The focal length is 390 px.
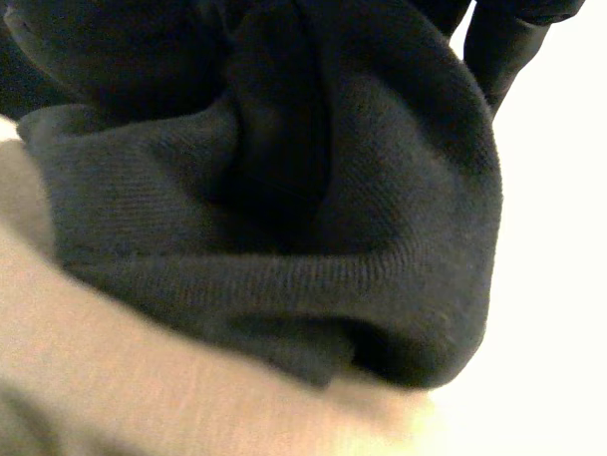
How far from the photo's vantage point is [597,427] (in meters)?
0.431

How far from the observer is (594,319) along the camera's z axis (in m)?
0.462

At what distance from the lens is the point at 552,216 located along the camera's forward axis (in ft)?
1.641

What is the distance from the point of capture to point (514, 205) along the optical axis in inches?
19.98

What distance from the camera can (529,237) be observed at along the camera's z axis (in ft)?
1.623

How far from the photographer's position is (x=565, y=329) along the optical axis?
0.461 meters

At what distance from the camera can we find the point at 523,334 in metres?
0.463
